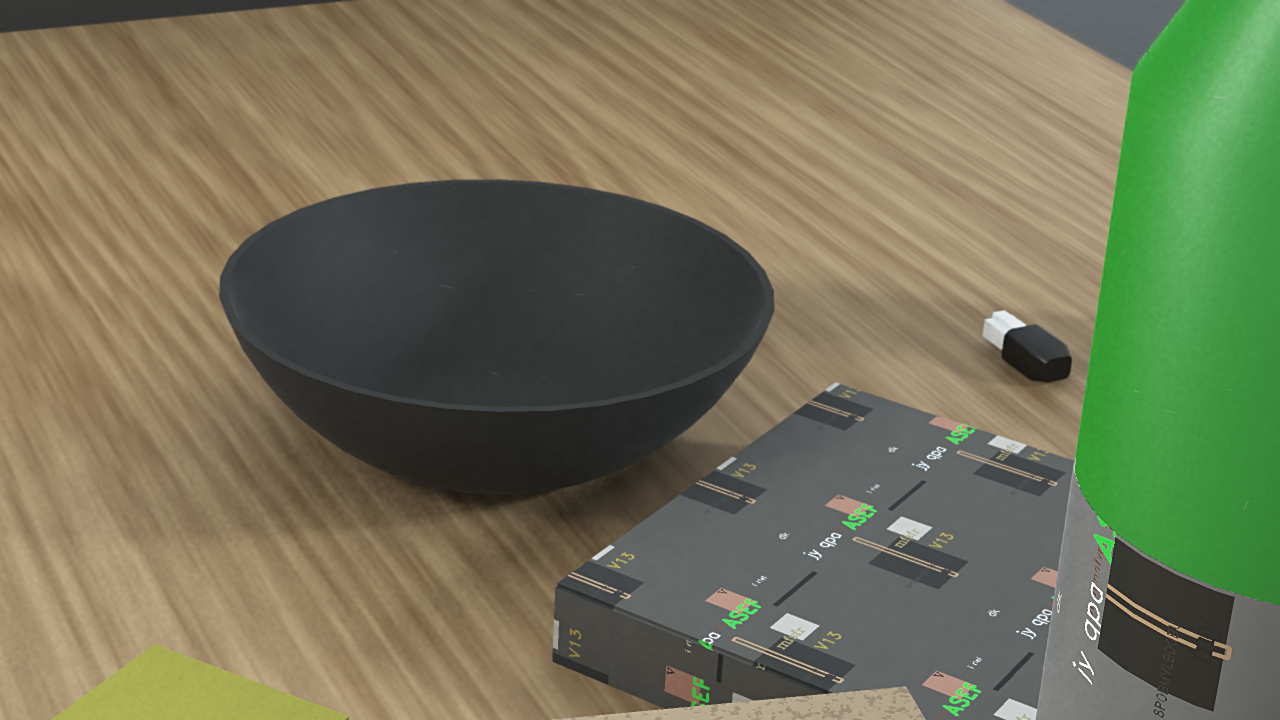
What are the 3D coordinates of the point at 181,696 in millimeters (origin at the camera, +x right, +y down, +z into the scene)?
(-105, 77, 550)

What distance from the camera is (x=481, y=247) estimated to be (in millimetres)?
840

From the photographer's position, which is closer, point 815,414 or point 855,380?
point 815,414

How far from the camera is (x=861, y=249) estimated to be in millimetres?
940

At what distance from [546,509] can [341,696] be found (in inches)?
4.64

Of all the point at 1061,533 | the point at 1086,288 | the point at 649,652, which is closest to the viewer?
the point at 649,652

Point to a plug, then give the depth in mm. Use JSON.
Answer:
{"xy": [1029, 348], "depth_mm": 839}

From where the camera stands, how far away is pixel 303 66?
43.17 inches

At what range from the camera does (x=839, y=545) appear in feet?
2.249

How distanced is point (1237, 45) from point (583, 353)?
0.444 metres

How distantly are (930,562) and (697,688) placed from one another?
0.082m

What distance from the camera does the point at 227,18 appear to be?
1.152 metres

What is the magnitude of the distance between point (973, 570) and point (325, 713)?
211 mm

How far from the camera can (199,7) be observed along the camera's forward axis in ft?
3.783

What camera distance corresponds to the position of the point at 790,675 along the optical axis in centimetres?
62.5

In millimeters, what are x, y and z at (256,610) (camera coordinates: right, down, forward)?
(-109, 71, 686)

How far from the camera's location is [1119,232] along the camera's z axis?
42.9 centimetres

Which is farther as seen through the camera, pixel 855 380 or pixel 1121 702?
pixel 855 380
